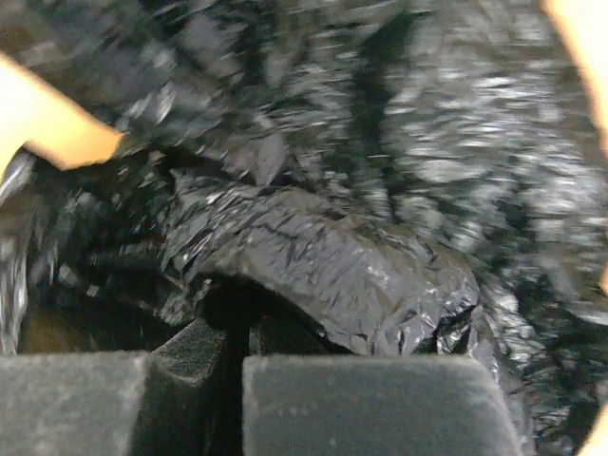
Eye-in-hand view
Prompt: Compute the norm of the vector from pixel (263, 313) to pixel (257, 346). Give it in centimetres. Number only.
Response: 2.0

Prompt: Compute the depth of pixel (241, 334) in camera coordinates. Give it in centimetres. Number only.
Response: 8.9

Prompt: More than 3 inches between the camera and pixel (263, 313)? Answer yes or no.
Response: yes

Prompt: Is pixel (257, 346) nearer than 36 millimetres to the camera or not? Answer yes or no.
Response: no

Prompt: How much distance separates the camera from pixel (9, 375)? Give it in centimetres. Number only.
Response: 3.1

